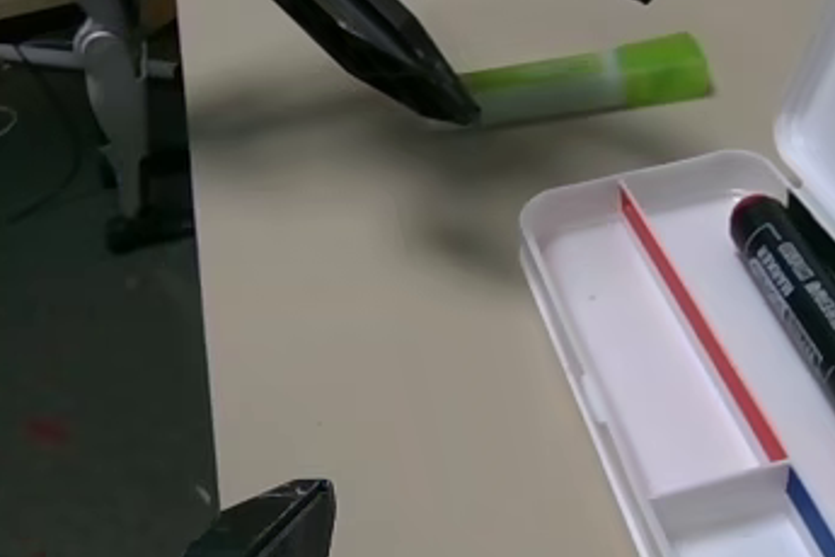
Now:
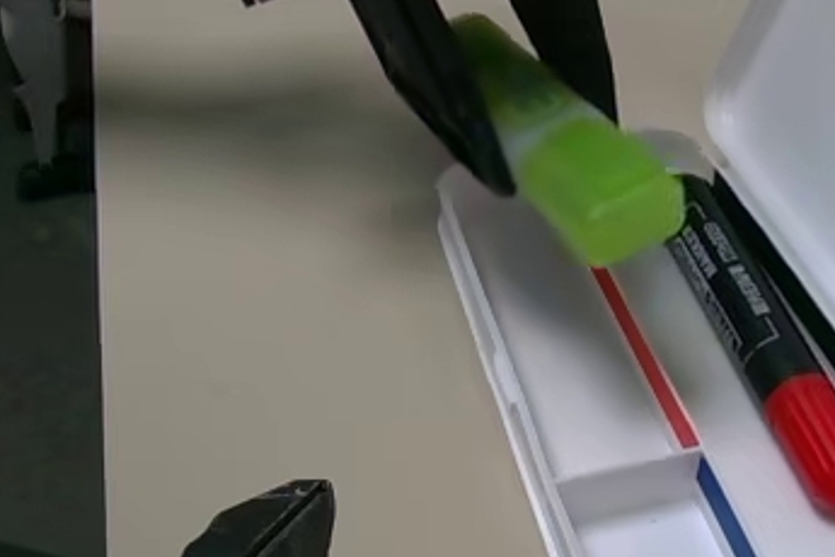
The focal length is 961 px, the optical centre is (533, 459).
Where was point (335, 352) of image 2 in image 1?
[429, 383]
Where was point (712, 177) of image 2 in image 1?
[786, 198]
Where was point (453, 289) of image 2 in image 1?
[538, 314]
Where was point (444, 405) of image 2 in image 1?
[536, 429]
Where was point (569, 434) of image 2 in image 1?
[659, 451]
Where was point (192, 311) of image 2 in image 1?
[293, 350]
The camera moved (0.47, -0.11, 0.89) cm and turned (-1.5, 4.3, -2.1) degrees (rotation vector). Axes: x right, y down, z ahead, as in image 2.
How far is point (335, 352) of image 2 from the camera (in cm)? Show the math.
Same point in image 1: (429, 383)
Lens distortion: small
Corrected for the turn = (429, 383) rotated by (1.5, -4.3, 2.1) degrees = (358, 351)
Shift in x = 358 − 335 = 23 px
Pixels from centre = 358 − 533 = -175 px
Depth = (focal length × move right − pixels from centre × move ahead) ÷ shift = (961 × 0.47 − (-175) × 0.89) ÷ 23 = (451.67 − (-155.75)) ÷ 23 = 607.42 ÷ 23 = 26.4 cm
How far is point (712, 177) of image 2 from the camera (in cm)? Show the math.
Same point in image 1: (786, 198)
Lens distortion: small
Corrected for the turn = (786, 198) rotated by (1.5, -4.3, 2.1) degrees = (721, 184)
Shift in x = 721 − 712 = 9 px, too small to triangulate
Depth ≈ 29.0 cm
